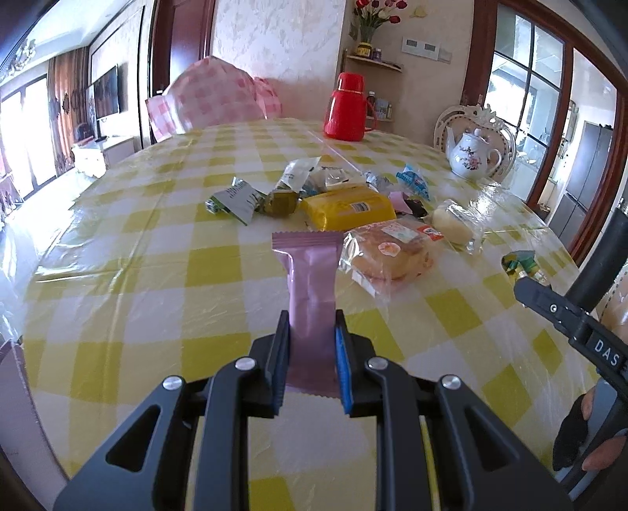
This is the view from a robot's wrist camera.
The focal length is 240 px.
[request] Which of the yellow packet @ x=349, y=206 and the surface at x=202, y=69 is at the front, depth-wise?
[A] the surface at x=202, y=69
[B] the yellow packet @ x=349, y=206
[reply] [B]
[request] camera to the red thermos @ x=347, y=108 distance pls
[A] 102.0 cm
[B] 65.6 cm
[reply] [B]
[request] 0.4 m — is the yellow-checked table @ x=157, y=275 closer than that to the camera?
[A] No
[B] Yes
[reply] [B]
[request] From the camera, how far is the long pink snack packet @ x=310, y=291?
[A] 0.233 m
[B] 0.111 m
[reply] [B]
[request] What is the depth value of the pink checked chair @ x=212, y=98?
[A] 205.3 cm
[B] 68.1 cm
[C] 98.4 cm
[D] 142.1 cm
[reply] [C]
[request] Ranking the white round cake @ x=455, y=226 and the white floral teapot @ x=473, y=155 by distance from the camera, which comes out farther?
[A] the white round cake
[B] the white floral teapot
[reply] [B]
